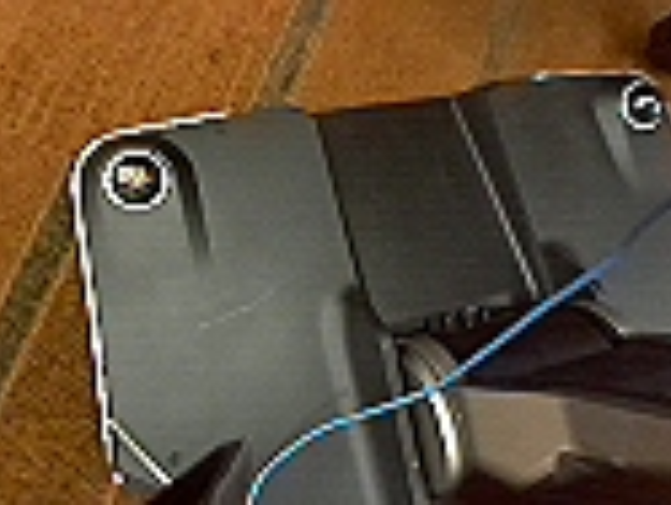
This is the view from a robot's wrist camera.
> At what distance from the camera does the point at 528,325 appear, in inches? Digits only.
15.5
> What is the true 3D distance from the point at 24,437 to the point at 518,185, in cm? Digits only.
67.4
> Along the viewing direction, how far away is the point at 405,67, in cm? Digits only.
81.9
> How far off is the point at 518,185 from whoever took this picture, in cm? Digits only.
50.5
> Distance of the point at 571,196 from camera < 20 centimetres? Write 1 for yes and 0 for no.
0
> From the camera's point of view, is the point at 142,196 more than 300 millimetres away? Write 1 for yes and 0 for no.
1
